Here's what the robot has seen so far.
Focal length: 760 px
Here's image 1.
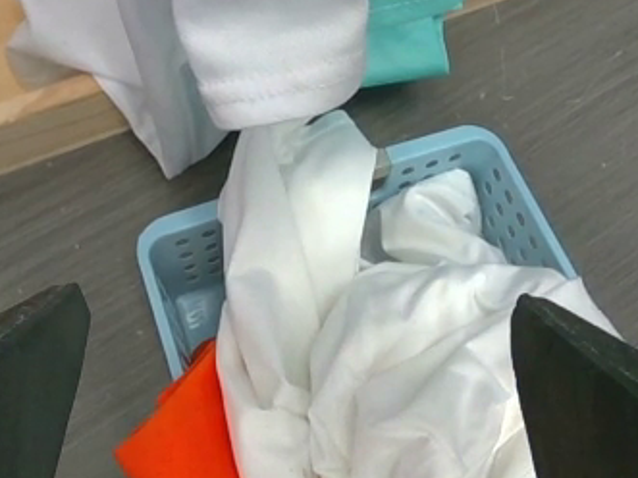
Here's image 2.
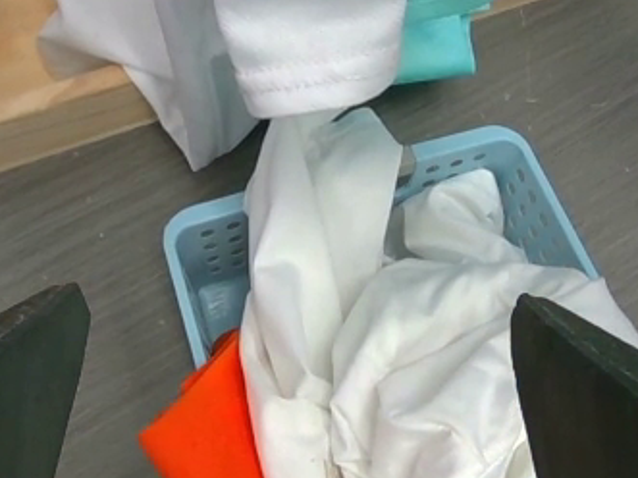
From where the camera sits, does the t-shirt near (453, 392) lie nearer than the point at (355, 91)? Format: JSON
{"answer": false}
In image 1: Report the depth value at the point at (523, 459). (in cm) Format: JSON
{"answer_cm": 31.6}
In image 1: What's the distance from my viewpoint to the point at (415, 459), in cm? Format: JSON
{"answer_cm": 29.6}
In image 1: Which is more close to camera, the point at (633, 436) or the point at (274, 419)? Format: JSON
{"answer": "point at (633, 436)"}
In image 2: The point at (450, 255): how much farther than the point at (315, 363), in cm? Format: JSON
{"answer_cm": 6.9}
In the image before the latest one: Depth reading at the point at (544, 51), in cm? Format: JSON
{"answer_cm": 55.8}
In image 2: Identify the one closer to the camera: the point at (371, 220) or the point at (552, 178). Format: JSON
{"answer": "point at (371, 220)"}
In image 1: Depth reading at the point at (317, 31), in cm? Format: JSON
{"answer_cm": 22.3}
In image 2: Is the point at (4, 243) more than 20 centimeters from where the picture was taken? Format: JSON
{"answer": true}
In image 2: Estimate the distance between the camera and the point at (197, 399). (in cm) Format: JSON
{"answer_cm": 33.1}
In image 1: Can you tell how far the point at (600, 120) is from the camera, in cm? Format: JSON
{"answer_cm": 53.6}
